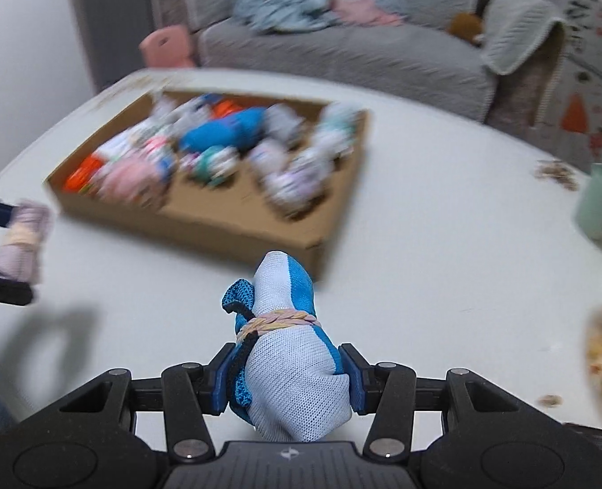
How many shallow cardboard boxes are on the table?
One
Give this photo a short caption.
Gripper holding a tied cloth bundle
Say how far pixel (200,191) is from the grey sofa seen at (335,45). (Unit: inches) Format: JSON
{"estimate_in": 38.2}
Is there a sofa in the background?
Yes, a grey one
